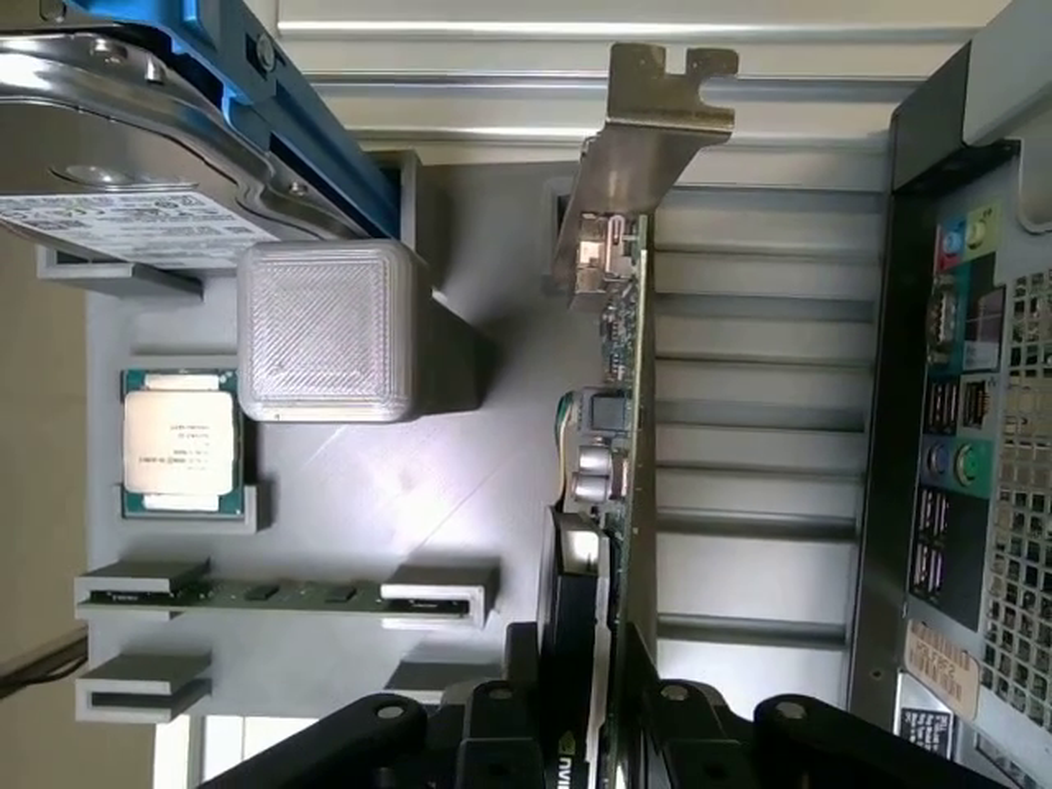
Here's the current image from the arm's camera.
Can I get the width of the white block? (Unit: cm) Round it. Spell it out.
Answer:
Three centimetres.
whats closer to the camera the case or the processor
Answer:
The case.
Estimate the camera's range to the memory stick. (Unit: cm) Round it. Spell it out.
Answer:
Twenty-four centimetres.
